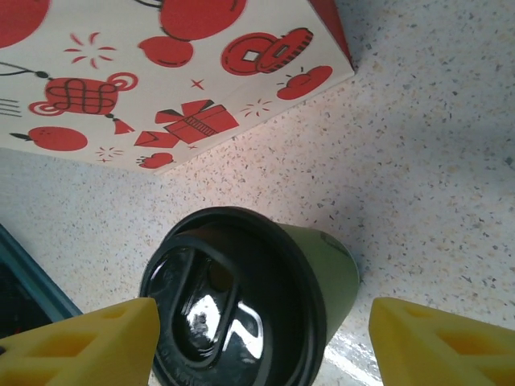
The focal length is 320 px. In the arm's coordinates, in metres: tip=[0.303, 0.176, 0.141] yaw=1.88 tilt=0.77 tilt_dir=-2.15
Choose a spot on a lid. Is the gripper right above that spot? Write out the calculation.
Lid: at (233, 310)
Spot straight below the gripper: (287, 303)
Offset right in the picture ≈ -0.019 m
Offset up in the picture ≈ -0.003 m
Picture right, in the arm's axes = (cos(yaw), sin(yaw)) = (cos(1.88), sin(1.88)) = (-0.304, 0.953)
Picture up, in the arm's axes = (-sin(yaw), cos(yaw)) = (-0.953, -0.304)
Move = offset right × picture right + offset up × picture up = -0.019 × (-0.304, 0.953) + (-0.003) × (-0.953, -0.304) = (0.009, -0.017) m
New position = tip + move = (0.303, 0.176) + (0.009, -0.017) = (0.312, 0.159) m
Length of the move = √(0.009² + (-0.017)²) = 0.019 m
Lined up (within 0.02 m)? 0.019 < 0.02, so yes
